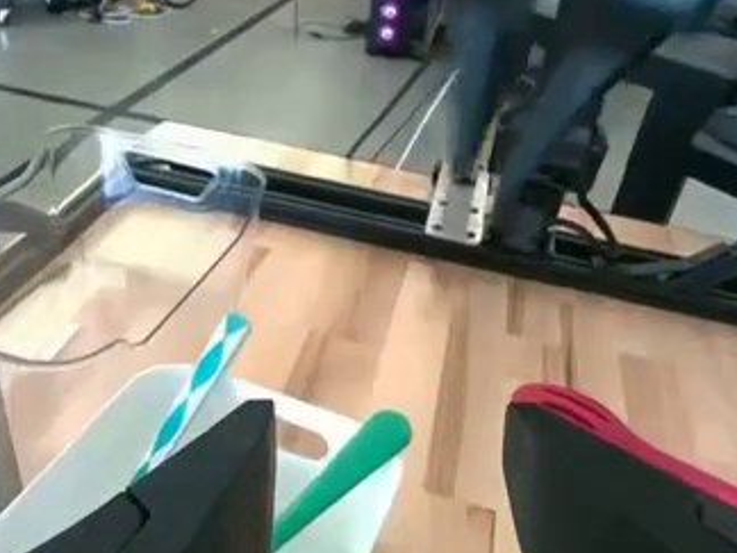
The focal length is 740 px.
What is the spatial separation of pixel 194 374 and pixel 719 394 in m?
0.401

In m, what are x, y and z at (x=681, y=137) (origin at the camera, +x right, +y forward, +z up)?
(0.370, 0.901, 0.164)

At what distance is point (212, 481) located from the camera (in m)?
0.076

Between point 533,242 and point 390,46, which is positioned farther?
point 390,46

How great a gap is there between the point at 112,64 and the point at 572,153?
331.4 cm

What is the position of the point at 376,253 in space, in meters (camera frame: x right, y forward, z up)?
(0.006, 0.656, 0.020)

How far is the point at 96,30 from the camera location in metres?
3.865

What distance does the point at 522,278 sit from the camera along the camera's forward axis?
2.159ft

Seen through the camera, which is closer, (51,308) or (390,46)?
(51,308)

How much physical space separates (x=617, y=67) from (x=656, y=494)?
0.177 m

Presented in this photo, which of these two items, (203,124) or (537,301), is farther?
(203,124)

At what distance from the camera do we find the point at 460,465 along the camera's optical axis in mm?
451

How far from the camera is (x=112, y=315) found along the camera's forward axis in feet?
1.715

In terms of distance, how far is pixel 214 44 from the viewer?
3984mm

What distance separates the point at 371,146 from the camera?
10.138ft

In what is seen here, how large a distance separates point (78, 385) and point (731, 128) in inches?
29.56

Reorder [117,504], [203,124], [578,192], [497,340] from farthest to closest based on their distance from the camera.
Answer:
[203,124] > [578,192] > [497,340] > [117,504]

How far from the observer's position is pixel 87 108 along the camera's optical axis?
3005 millimetres

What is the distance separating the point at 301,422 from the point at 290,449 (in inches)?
0.74

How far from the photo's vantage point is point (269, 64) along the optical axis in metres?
3.807

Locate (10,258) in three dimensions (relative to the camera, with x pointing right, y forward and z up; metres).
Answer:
(-0.269, 0.537, 0.014)

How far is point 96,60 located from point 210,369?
351.3 cm

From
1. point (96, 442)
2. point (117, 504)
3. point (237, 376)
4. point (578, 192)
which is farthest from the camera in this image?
point (578, 192)
